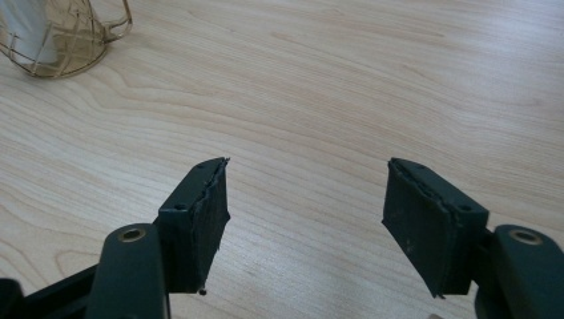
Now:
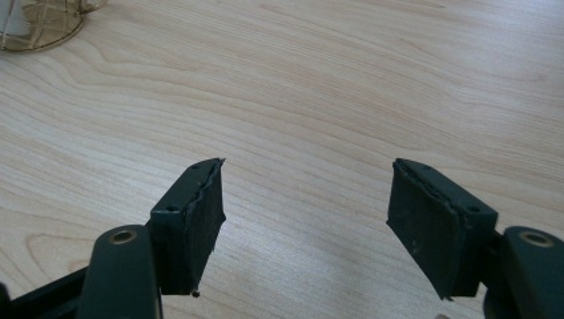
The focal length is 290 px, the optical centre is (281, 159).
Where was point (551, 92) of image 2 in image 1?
[547, 116]
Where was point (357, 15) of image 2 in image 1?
[362, 43]
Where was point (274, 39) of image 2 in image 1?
[285, 65]
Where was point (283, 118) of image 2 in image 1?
[295, 141]
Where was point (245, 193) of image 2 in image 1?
[261, 212]
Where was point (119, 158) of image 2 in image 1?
[141, 178]
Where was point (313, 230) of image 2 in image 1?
[326, 248]
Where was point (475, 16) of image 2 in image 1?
[473, 44]
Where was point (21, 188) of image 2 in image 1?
[50, 206]
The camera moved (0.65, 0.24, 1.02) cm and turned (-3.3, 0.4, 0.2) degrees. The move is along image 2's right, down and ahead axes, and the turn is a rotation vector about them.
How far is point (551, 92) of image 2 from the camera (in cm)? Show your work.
In image 1: (547, 116)
Lens distortion: small
Corrected for the turn = (547, 116) rotated by (3.3, -0.4, -0.2) degrees = (546, 98)
Disparity in y = 98 - 92 = 6 px, too small to triangulate
Depth ≈ 18.7 cm
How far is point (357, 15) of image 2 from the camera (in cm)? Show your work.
In image 1: (362, 43)
Lens distortion: small
Corrected for the turn = (362, 43) rotated by (3.3, -0.4, -0.2) degrees = (361, 23)
Disparity in y = 23 - 15 = 8 px, too small to triangulate
Depth ≈ 23.4 cm
